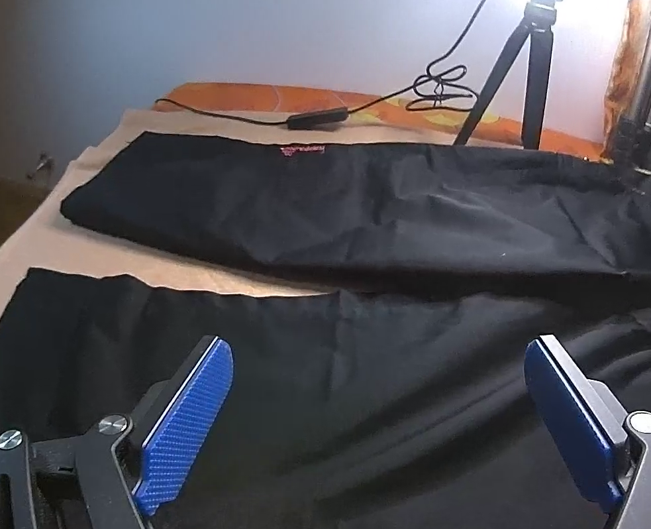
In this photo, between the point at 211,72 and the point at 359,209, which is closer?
the point at 359,209

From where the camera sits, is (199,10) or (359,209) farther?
(199,10)

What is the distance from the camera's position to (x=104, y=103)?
60.4 cm

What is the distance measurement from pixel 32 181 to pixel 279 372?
91.5 centimetres

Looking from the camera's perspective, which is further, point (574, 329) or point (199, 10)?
point (199, 10)

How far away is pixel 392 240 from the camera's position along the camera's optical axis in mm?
285

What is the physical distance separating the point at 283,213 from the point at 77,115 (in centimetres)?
59.9

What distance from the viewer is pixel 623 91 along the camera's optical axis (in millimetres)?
346

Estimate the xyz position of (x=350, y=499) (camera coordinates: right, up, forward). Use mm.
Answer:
(8, -113, 174)

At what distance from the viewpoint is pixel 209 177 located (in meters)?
0.342

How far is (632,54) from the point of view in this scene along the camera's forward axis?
31.7cm

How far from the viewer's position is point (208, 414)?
10.0cm

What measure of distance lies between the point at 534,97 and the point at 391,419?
313 mm

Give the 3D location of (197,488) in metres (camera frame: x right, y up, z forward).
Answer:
(-0.067, -0.111, 0.175)

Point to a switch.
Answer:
(315, 118)

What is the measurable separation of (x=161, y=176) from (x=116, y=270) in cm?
10.2

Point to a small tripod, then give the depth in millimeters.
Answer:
(539, 76), 310 millimeters

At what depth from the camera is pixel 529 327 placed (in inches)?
9.13

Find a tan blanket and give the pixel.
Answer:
(10, 263)

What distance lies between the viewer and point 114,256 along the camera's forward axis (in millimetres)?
293
